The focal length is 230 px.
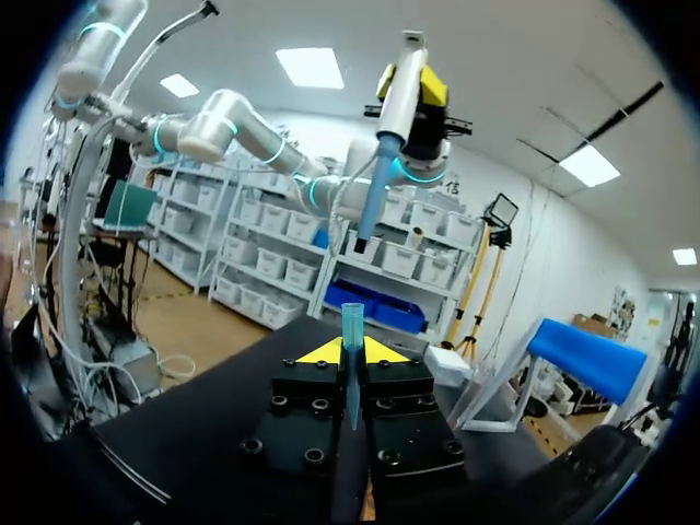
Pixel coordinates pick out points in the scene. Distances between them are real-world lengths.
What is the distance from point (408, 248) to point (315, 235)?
82.1cm

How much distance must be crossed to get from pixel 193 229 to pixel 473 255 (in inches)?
137.51

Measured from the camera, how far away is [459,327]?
224.9 centimetres

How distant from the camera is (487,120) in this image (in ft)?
5.494

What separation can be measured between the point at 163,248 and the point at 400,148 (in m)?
3.439

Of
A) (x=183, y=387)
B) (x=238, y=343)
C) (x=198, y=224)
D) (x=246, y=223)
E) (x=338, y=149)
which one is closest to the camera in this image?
(x=183, y=387)

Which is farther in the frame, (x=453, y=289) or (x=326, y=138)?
(x=326, y=138)

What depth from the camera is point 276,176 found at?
210.1cm

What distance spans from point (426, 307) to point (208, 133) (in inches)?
94.00

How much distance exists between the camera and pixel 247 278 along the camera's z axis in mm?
2392

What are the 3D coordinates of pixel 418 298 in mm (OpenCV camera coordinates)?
(677, 440, 2364)

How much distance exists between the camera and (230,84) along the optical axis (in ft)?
6.853

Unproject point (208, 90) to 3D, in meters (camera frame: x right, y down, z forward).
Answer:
(-2.155, -2.452, 2.204)

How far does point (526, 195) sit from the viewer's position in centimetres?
219.9

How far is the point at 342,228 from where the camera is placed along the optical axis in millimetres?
1949

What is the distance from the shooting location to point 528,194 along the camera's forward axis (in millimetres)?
2194

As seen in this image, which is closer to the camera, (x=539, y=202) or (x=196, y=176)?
(x=539, y=202)

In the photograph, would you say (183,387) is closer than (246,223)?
Yes

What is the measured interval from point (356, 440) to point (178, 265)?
9.917ft

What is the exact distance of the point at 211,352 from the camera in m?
1.352

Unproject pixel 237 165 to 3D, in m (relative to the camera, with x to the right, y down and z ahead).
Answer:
(-1.289, -1.004, 2.175)

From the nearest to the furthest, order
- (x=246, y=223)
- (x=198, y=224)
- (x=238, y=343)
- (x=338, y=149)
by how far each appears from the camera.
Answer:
(x=238, y=343)
(x=246, y=223)
(x=338, y=149)
(x=198, y=224)

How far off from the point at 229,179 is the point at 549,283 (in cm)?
398.5
